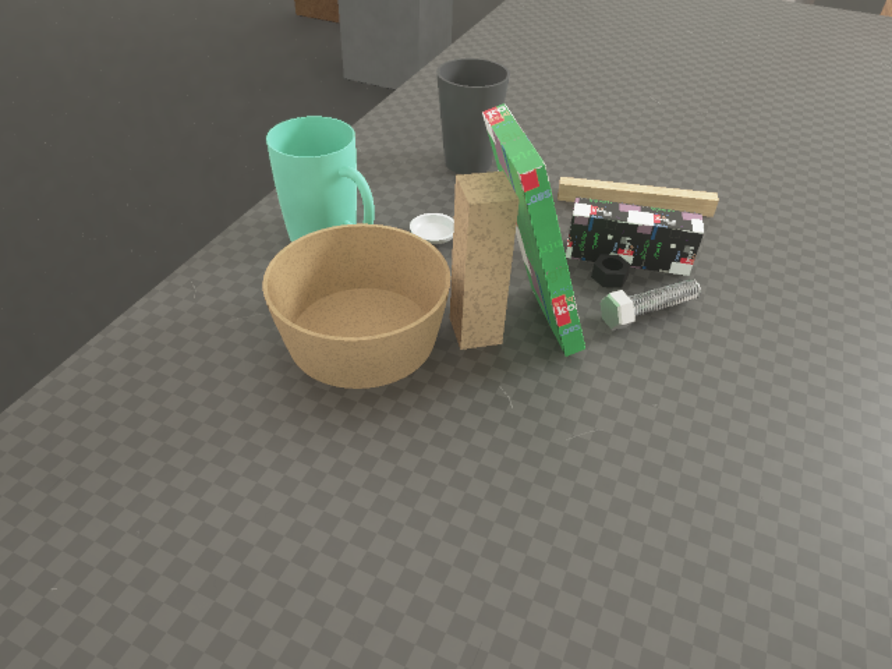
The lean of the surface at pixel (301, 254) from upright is 8 deg.
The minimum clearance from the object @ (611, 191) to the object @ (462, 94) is 9.1 cm.
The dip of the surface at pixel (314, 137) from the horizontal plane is 89 deg.
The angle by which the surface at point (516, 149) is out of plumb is 70 deg.
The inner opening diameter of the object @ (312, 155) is 8.1 cm.
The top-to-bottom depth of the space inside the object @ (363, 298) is 6.4 cm.
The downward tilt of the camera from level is 43 deg.
